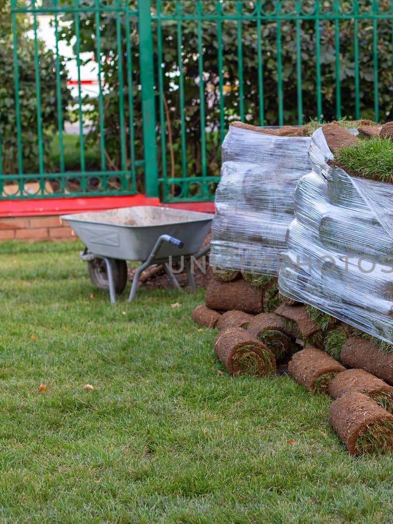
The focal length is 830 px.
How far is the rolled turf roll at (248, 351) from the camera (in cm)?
478.5
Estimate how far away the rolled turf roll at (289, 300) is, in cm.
508.2
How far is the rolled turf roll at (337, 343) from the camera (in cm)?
463.7
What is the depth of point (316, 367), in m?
4.504
